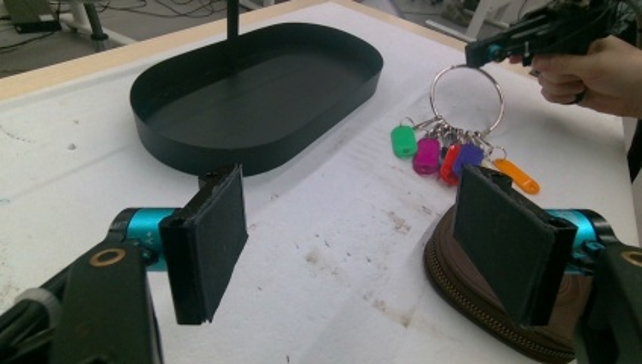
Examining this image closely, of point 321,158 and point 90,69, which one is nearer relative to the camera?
point 321,158

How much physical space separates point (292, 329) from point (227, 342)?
0.115ft

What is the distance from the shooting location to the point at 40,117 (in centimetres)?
27.2

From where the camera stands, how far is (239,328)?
179mm

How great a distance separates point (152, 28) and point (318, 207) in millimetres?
1991

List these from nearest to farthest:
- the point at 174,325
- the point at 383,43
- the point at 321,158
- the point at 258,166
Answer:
the point at 174,325 < the point at 258,166 < the point at 321,158 < the point at 383,43

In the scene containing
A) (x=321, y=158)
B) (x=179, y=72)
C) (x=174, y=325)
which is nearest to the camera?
(x=174, y=325)

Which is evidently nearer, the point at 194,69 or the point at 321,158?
the point at 321,158

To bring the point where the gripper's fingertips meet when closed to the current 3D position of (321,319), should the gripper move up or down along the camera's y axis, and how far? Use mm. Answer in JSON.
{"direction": "down", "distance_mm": 72}

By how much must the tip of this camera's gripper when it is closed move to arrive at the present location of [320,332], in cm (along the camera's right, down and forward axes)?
(-1.0, 7.7, 7.1)

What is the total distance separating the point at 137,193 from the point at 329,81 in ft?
0.814

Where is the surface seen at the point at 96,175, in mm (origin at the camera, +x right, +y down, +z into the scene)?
(-164, -5, 238)

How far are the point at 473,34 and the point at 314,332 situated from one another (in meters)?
2.805

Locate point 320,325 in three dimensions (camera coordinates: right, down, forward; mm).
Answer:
(-1, 82, 187)

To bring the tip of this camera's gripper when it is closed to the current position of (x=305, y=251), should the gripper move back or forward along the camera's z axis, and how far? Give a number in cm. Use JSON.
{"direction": "forward", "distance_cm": 10.8}

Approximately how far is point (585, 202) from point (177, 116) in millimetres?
389

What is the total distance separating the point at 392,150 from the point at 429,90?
15.3 centimetres

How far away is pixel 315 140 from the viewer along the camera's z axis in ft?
1.005

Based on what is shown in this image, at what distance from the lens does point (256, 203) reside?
24.3cm

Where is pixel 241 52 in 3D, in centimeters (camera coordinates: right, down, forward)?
(-9.2, -14.9, 37.8)

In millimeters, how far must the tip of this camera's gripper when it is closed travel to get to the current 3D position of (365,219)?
139

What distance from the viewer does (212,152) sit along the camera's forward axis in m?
0.236

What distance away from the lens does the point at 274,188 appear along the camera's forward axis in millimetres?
257

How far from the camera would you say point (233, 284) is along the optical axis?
7.75 inches

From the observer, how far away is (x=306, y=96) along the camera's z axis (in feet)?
1.180

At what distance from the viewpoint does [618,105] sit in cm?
35.7

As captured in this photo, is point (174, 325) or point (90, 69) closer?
point (174, 325)
